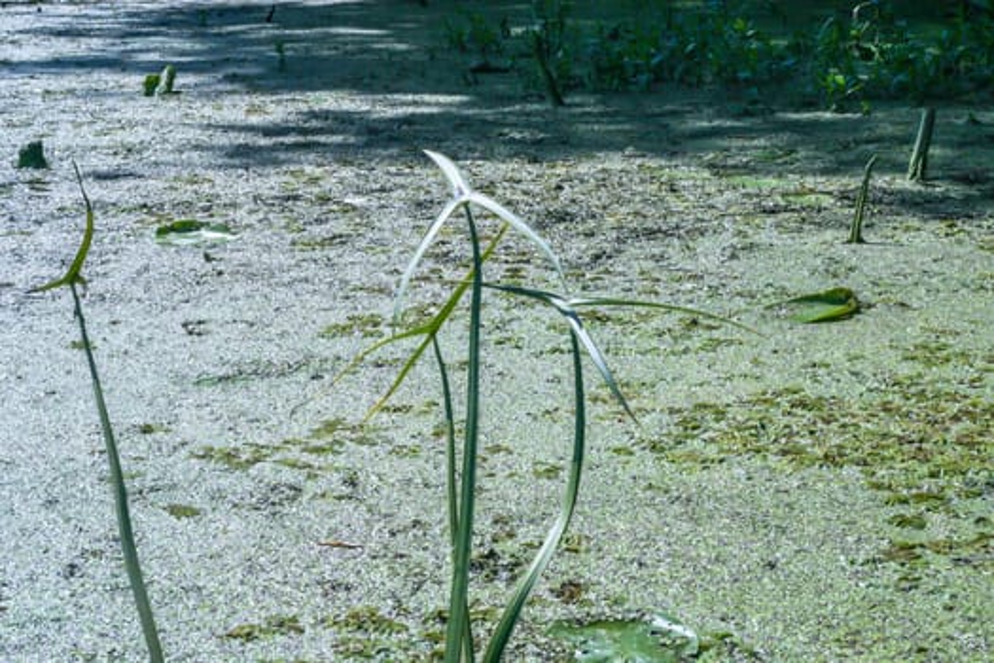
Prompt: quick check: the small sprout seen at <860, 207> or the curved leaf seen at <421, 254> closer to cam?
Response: Looks like the curved leaf.

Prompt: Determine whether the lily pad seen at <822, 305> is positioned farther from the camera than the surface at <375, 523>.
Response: Yes.

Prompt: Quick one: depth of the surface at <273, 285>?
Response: Depth: 4.43 m.

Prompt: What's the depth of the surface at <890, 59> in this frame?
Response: Somewhere near 6.38 m.

